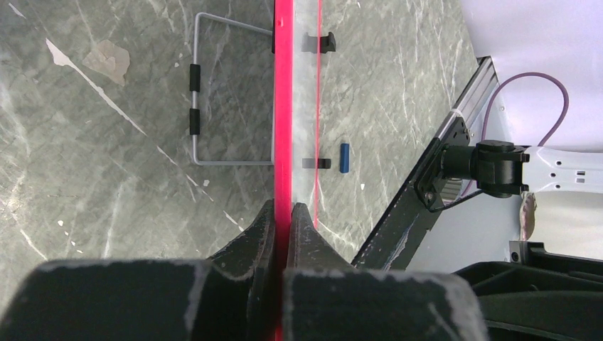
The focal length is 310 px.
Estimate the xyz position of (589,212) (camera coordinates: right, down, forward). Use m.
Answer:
(0.846, 0.116, 0.891)

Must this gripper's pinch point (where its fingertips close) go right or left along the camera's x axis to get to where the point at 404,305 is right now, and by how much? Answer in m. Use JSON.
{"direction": "right", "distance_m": 0.017}

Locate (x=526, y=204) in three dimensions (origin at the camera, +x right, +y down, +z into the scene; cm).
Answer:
(65.9, 9.5, 88.6)

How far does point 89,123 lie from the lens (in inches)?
10.27

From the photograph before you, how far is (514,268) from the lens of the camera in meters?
0.176

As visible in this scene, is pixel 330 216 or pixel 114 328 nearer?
pixel 114 328

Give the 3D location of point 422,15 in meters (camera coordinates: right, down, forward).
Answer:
(0.210, -0.272, 0.527)

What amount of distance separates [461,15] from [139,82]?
24.08 inches

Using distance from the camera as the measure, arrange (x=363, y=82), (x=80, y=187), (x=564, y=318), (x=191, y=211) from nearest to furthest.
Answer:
(x=564, y=318) → (x=80, y=187) → (x=191, y=211) → (x=363, y=82)

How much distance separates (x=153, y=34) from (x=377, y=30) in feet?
1.065

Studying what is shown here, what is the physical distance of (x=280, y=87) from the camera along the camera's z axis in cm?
10.9

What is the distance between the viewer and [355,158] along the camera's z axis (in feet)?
1.502

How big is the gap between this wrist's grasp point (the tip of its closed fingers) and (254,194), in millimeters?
219

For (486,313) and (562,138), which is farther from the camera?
(562,138)

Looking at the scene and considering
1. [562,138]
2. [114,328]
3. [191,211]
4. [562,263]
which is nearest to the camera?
[114,328]

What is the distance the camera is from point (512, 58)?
664 millimetres

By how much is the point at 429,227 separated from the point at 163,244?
0.481 meters

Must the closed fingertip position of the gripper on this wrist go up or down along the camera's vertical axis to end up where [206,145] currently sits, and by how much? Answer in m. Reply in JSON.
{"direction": "up", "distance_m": 0.046}

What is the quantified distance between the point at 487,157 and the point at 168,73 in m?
0.480

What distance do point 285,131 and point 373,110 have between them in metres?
0.390

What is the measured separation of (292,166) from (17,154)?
0.812ft

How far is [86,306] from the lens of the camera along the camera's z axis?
31 millimetres

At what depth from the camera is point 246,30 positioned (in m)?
0.337

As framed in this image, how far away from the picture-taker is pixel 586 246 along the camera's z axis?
2.993 ft

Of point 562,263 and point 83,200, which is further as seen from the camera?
point 83,200

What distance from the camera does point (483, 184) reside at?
0.508 m

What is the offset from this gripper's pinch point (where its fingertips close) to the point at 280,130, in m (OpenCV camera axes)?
(-0.001, -0.033, -0.039)
